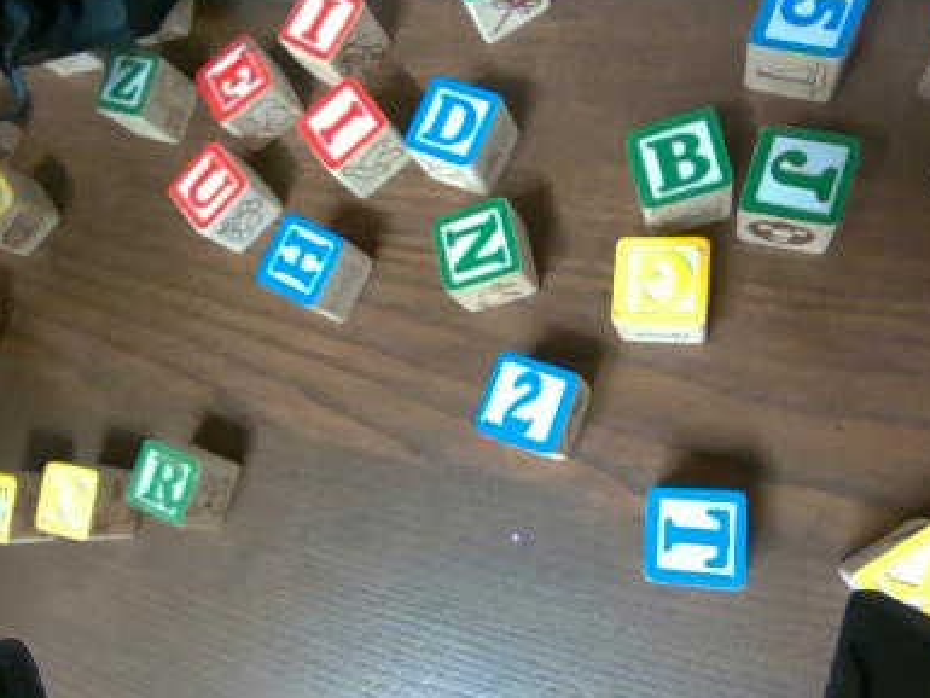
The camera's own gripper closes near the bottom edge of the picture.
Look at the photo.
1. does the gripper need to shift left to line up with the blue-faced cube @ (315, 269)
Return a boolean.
true
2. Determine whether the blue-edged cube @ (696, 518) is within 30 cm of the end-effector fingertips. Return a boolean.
true
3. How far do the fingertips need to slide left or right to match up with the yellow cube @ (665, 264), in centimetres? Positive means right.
8.2
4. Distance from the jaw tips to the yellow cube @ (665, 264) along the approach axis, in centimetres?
18.3
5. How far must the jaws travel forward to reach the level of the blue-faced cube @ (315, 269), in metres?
0.227
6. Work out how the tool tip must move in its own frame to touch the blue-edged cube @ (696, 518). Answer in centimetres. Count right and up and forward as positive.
(8.8, -6.6, 13.7)
